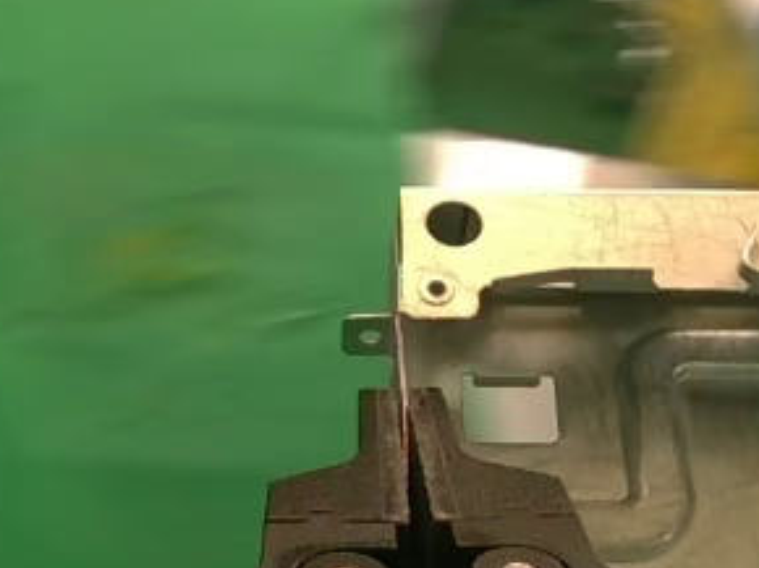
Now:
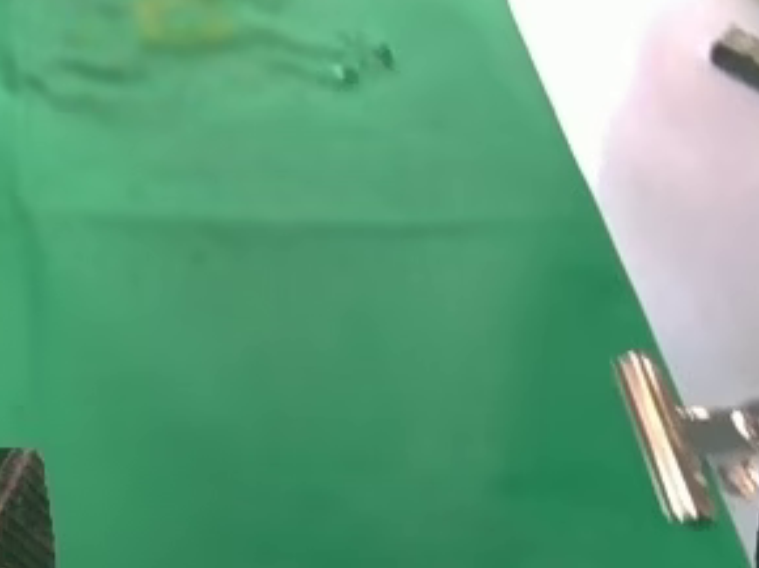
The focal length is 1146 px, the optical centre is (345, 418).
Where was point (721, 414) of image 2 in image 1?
out of view
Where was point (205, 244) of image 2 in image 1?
[150, 486]
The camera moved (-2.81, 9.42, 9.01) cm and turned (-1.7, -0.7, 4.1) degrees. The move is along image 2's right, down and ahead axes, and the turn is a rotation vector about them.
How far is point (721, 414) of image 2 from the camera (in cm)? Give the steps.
In image 1: out of view, so can't triangulate
Estimated depth ~ 45.4 cm
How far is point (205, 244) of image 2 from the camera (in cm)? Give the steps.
In image 1: (150, 486)
Lens distortion: small
Corrected for the turn = (150, 486) rotated by (1.7, 0.7, -4.1) degrees = (169, 465)
Shift in y = 465 - 244 = 221 px
Pixels from centre = 465 - 418 = 47 px
Depth = (focal length * move down - pixels from centre * move ahead) / shift = (1146 * 9.42 - 47 * 9.01) / 221 = (10795.32 - 423.47) / 221 = 10371.85 / 221 = 46.9 cm
